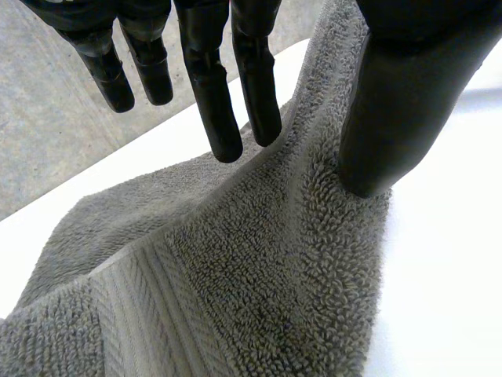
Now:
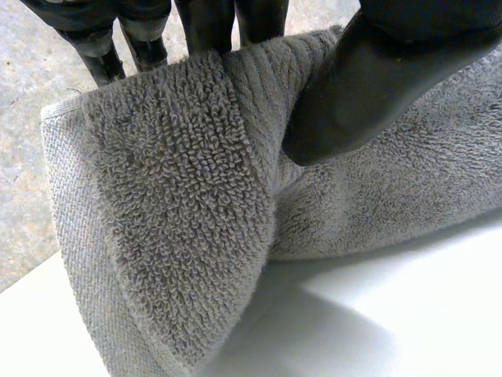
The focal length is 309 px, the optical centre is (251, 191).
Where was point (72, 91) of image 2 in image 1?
[5, 59]
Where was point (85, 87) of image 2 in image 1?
[22, 56]
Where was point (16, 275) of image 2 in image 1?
out of view
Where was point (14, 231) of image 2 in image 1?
out of view
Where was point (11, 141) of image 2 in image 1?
out of view
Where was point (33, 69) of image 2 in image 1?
out of view
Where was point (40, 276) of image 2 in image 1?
out of view
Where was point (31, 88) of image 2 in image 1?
out of view
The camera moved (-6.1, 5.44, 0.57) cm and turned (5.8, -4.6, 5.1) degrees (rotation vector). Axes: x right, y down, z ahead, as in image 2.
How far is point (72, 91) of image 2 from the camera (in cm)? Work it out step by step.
Match in image 1: (5, 59)
Lens distortion: small
Corrected for the turn = (5, 59) rotated by (-5.8, 4.6, -5.1) degrees = (42, 120)
Parallax in x = 42 − 72 = -30 px
Pixels from centre = 42 − 251 = -209 px
Depth = (focal length × move right − pixels from centre × move ahead) / parallax = (309 × (-6.1) − (-209) × 0.57) / (-30) = (-1884.9 − (-119.13)) / (-30) = -1765.77 / (-30) = 58.9 cm
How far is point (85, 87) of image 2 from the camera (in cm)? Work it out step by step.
Match in image 1: (22, 56)
Lens distortion: small
Corrected for the turn = (22, 56) rotated by (-5.8, 4.6, -5.1) degrees = (56, 116)
Parallax in x = 56 − 85 = -29 px
Pixels from centre = 56 − 251 = -195 px
Depth = (focal length × move right − pixels from centre × move ahead) / parallax = (309 × (-6.1) − (-195) × 0.57) / (-29) = (-1884.9 − (-111.15)) / (-29) = -1773.75 / (-29) = 61.2 cm
